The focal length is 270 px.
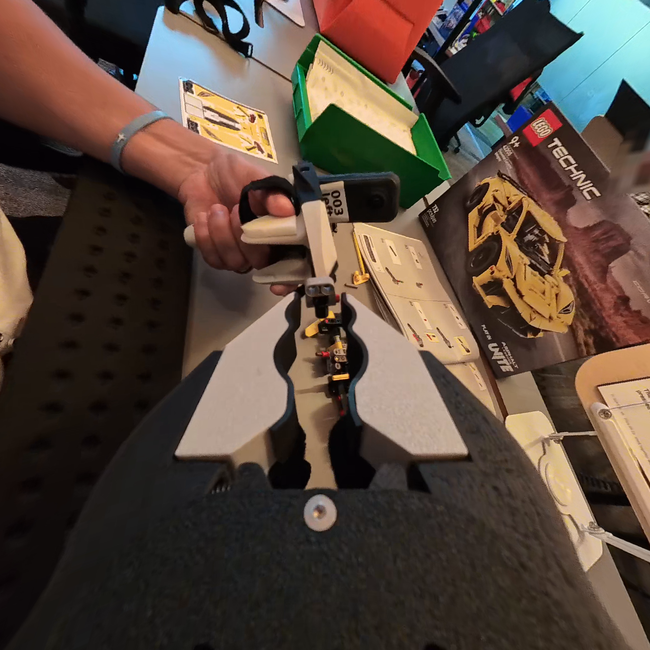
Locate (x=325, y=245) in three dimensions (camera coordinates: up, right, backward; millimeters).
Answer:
(47, 0, -162)

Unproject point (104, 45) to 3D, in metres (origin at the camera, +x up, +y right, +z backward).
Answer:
(0.655, -0.516, -0.638)

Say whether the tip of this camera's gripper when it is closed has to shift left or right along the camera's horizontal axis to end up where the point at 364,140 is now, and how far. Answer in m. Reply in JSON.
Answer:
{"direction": "right", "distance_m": 0.065}

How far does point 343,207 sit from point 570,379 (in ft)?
10.211

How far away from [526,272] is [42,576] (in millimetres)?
623

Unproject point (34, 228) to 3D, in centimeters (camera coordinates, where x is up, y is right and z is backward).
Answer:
(10.5, -31.5, -29.6)

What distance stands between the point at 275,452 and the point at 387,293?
0.372 meters

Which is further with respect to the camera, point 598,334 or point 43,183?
point 43,183

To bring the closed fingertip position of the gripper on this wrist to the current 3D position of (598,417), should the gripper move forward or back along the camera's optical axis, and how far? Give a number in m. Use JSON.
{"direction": "forward", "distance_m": 0.197}

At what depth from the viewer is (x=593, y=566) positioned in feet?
1.388

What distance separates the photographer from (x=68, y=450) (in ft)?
0.558

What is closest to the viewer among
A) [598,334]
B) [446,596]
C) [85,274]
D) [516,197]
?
[446,596]

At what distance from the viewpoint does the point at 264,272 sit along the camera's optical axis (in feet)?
0.686

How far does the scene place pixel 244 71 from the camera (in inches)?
19.50

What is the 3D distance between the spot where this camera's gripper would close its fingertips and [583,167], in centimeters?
50.6

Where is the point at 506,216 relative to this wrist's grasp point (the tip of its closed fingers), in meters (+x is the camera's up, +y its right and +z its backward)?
(0.176, 0.321, -0.327)

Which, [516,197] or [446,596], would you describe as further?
[516,197]

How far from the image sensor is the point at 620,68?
10.062 feet

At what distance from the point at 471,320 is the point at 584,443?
245.9cm

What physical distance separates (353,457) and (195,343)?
0.638ft

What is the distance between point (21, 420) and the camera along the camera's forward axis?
0.541ft

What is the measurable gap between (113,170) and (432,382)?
34.4 cm

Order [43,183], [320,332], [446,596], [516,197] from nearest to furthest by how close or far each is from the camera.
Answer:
[446,596]
[320,332]
[516,197]
[43,183]

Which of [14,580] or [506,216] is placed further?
[506,216]

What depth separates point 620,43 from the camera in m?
3.091

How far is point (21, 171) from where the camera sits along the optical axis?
3.027 feet

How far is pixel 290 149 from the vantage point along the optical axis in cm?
47.0
